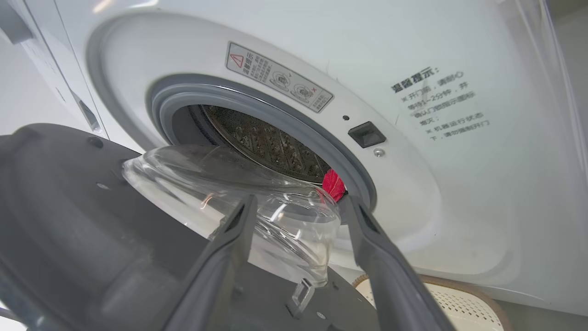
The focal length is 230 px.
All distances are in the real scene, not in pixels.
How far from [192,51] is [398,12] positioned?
0.150m

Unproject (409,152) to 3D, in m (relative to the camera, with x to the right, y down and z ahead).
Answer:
(0.091, -0.009, 0.172)

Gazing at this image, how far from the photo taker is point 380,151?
0.188m

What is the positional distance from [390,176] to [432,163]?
6.4cm

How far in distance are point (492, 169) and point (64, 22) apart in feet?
1.100

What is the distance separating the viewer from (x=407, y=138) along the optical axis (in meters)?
0.140

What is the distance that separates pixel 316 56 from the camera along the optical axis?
0.116m

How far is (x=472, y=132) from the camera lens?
11.6cm

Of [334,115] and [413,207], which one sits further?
[413,207]

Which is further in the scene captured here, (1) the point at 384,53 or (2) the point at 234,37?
(2) the point at 234,37

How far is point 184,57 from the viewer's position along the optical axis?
181mm

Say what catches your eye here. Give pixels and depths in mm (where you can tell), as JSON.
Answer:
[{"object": "red garment", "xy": [334, 184]}, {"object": "washing machine", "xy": [413, 46], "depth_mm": 94}, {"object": "door", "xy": [69, 206]}]

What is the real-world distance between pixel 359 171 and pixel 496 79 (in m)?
0.144

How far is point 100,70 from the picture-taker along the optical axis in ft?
0.795

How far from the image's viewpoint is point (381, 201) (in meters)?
0.260

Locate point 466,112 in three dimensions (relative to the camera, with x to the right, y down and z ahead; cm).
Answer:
(8.6, -2.6, 10.8)

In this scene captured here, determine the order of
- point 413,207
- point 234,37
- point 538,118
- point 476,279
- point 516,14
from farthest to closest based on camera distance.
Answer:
1. point 476,279
2. point 413,207
3. point 234,37
4. point 538,118
5. point 516,14

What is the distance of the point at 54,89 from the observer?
33.7 cm
